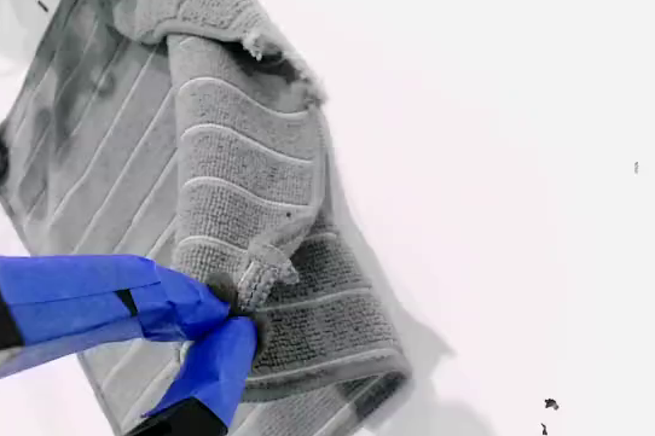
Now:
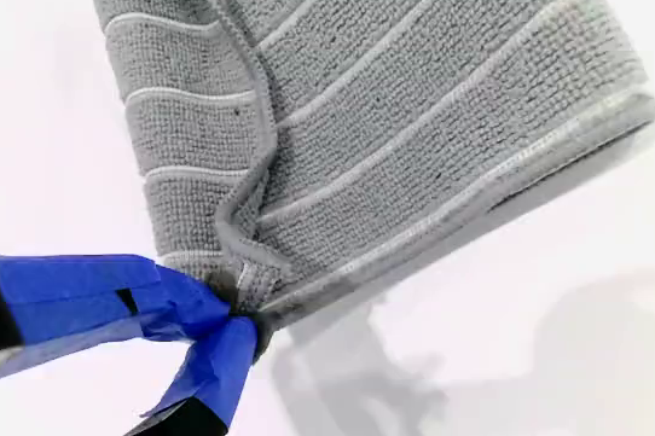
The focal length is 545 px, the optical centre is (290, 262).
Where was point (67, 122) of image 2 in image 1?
[18, 419]
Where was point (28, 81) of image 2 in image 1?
out of view
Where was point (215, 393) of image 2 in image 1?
on the gripper
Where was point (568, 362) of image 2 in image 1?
out of view
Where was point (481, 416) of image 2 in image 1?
out of view
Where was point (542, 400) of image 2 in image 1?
out of view
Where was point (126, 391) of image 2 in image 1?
out of view
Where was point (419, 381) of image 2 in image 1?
out of view
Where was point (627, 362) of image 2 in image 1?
out of view
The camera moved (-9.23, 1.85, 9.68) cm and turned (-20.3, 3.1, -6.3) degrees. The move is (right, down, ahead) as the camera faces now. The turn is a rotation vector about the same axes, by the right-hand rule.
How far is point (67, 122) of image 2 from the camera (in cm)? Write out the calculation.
Same point in image 1: (18, 419)
Lens distortion: small
With the camera's turn undone = (18, 419) rotated by (20.3, -3.1, 6.3) degrees = (-17, 191)
Parallax in x = -17 − 67 = -84 px
Pixels from centre = -17 − 290 = -307 px
Depth = (focal length × move right − pixels from centre × move ahead) ÷ parallax = (545 × (-9.23) − (-307) × 9.68) ÷ (-84) = (-5030.35 − (-2971.76)) ÷ (-84) = -2058.59 ÷ (-84) = 24.5 cm
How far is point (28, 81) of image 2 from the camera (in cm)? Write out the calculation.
Same point in image 1: out of view, so can't triangulate
Depth by eye ≈ 26.2 cm
